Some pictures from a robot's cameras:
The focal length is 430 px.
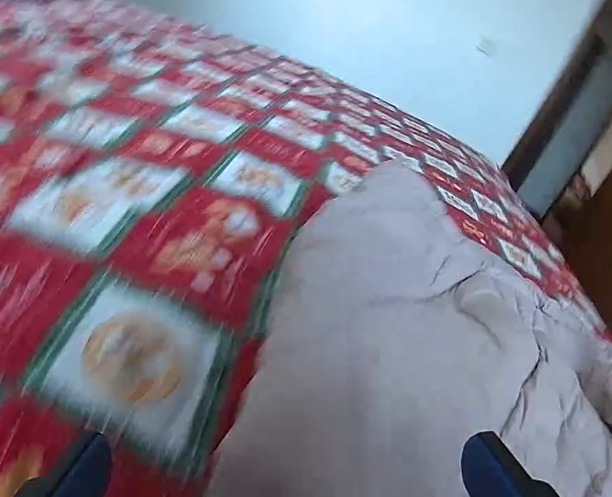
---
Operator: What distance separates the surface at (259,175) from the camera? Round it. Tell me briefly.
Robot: The camera is 17 inches from the surface at (259,175).
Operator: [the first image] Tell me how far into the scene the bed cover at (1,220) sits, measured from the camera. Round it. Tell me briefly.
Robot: 9 inches or so.
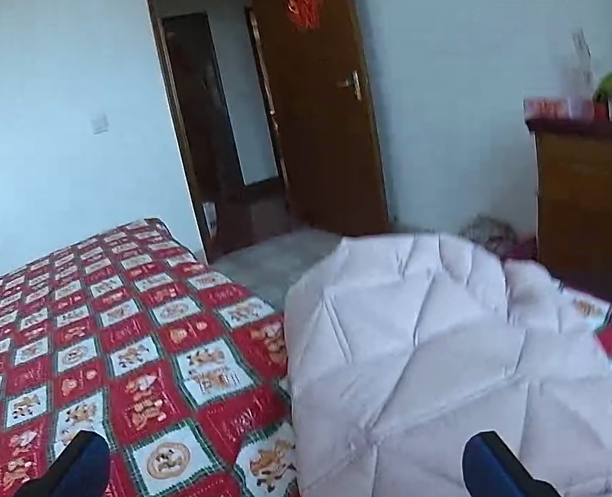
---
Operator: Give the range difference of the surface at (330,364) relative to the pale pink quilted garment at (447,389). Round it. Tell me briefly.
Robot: The surface at (330,364) is farther by 3 inches.
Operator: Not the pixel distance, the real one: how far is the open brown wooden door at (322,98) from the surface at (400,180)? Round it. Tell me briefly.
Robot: Roughly 27 inches.
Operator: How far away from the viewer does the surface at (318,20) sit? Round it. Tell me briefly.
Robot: I'd estimate 88 inches.
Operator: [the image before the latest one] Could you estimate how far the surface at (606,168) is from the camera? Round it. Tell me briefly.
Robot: Depth: 131 inches.
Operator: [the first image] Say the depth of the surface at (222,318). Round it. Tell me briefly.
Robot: I'd estimate 10 inches.
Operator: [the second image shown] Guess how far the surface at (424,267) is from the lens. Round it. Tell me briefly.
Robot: Estimated at 16 inches.
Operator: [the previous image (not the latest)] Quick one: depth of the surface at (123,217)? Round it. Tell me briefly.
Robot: I'd say 11 inches.
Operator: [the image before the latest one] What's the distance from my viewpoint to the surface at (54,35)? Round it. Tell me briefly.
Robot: 24 inches from the camera.
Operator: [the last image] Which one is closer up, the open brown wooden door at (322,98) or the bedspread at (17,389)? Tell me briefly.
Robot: Should be the bedspread.
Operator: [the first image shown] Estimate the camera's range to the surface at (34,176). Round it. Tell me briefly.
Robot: I'd estimate 11 inches.
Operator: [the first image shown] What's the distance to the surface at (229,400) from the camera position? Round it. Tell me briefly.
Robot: Roughly 8 inches from the viewpoint.
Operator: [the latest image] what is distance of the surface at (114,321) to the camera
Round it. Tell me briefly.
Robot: About 29 inches from the camera.
